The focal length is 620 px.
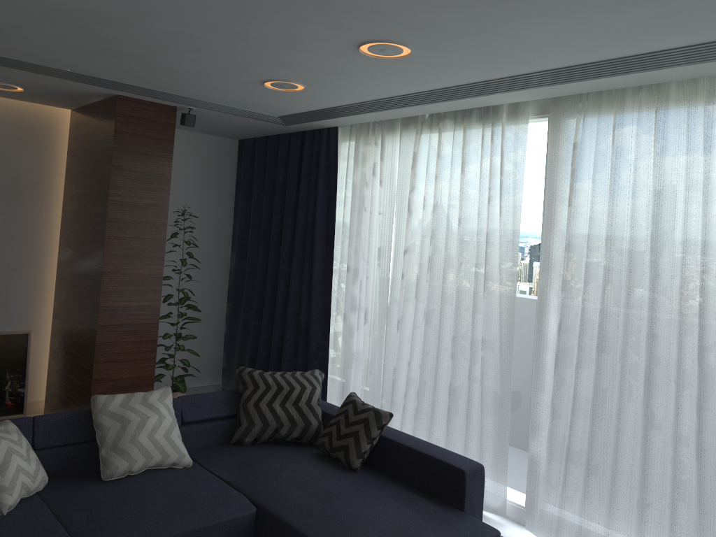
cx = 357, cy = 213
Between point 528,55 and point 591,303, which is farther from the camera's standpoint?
point 591,303

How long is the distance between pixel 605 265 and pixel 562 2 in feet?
5.27

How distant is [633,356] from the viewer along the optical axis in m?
3.20

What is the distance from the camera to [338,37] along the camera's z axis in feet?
9.13

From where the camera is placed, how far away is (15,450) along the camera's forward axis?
9.53 feet

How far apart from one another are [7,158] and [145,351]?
6.46 feet

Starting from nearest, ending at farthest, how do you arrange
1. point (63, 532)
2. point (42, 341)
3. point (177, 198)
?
point (63, 532) → point (42, 341) → point (177, 198)

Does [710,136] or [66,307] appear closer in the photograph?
[710,136]

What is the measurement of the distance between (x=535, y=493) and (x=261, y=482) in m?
1.56

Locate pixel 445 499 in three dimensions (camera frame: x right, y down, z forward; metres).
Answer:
(0.46, 1.51, 3.27)

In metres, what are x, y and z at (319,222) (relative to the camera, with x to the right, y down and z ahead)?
(-0.32, 0.08, 5.17)

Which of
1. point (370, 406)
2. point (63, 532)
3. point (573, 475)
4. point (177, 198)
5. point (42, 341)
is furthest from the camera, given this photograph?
point (177, 198)

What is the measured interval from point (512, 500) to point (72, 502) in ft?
8.20

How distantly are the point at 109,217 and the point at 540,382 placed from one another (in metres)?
3.08

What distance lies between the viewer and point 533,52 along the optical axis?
2.79 meters

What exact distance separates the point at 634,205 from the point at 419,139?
165 cm

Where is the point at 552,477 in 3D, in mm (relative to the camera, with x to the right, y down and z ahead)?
(1087, 1478, 3460)

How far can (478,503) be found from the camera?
10.7ft

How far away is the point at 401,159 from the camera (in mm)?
4631

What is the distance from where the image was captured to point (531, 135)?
3.93 m

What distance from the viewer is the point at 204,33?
287 cm

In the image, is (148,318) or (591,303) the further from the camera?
(148,318)

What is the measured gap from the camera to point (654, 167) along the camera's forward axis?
3151mm
